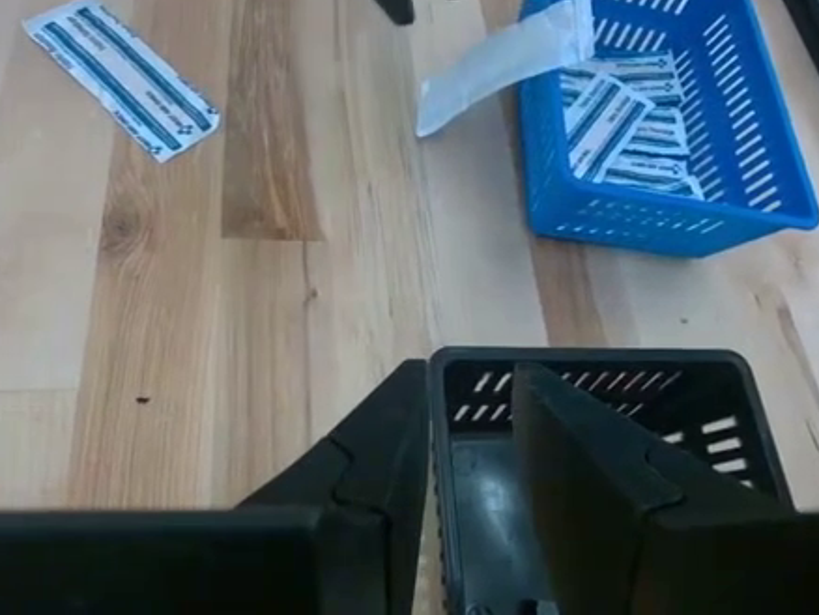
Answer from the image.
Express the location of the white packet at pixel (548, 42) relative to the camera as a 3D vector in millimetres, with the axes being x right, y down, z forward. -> (53, -93, 238)
